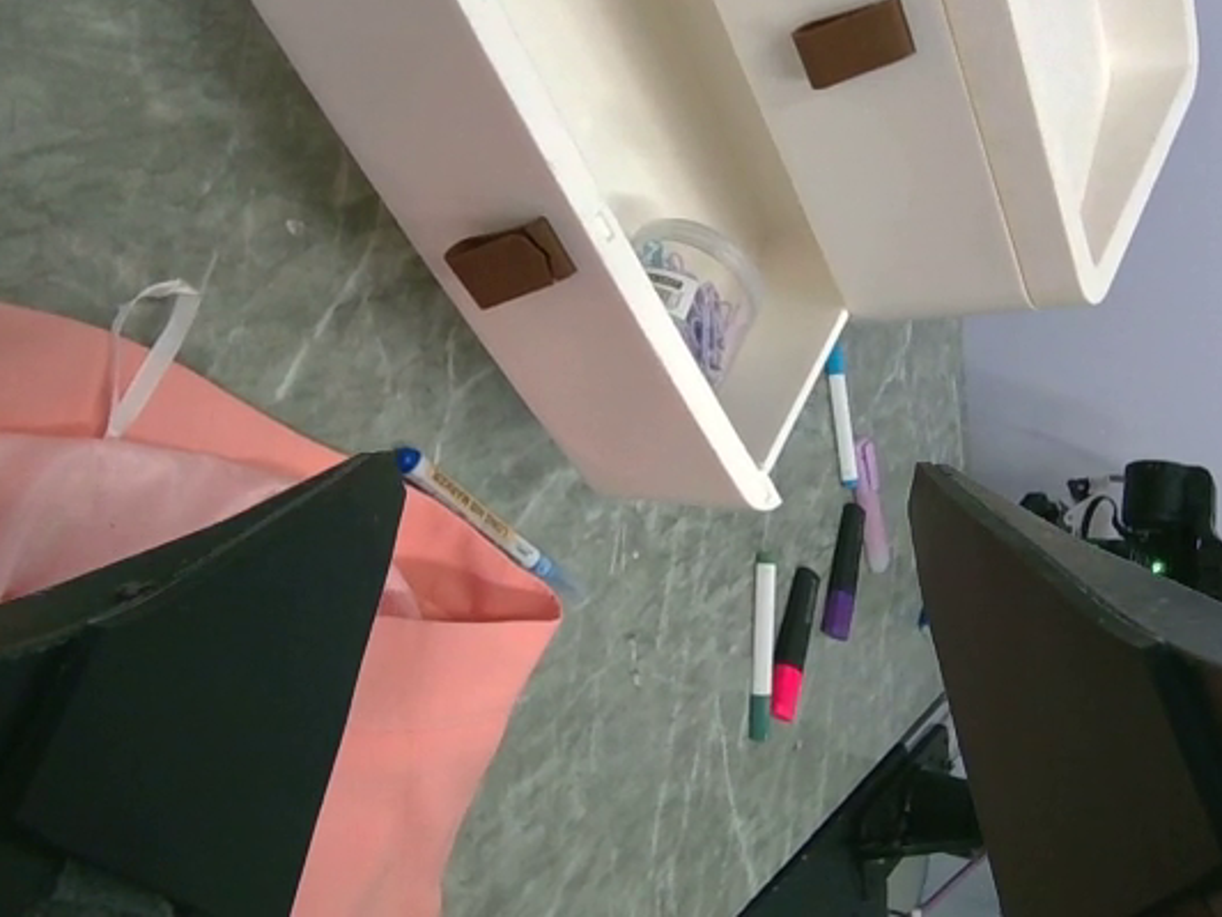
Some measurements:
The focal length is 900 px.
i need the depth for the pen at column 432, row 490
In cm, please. 38.2 cm
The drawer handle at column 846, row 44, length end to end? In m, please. 0.035 m
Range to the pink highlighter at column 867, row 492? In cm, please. 73.3 cm
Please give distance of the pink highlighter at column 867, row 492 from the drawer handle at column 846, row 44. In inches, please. 19.4 in
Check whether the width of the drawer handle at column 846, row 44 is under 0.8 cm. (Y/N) N
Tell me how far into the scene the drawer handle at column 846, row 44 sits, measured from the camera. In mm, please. 296 mm
